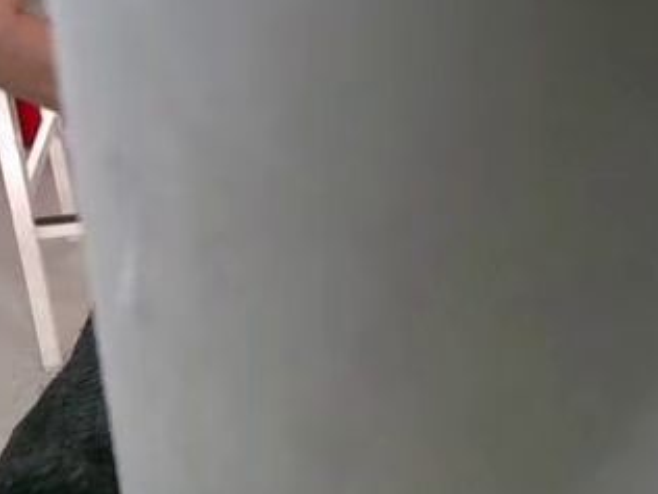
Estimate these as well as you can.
[INFO] the spot at (203,207) camera depth: 5 centimetres
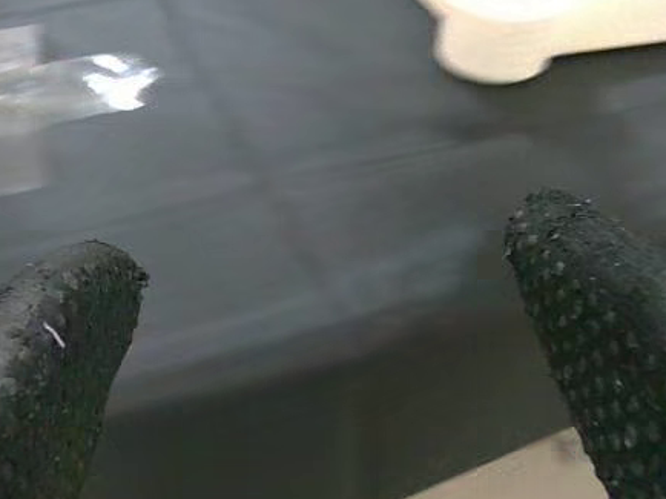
[INFO] the spot at (344,462) camera depth: 23 centimetres
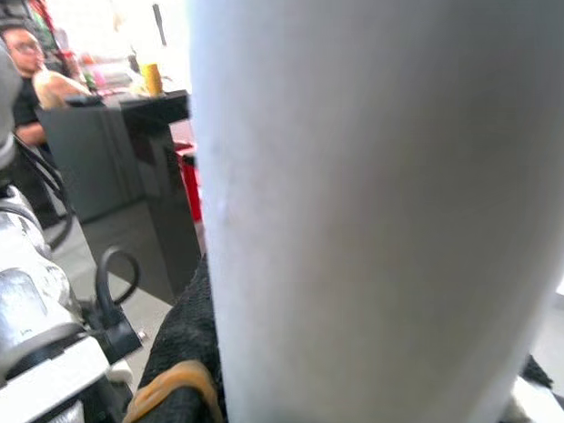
[INFO] the spot at (468,367) camera depth: 5 centimetres
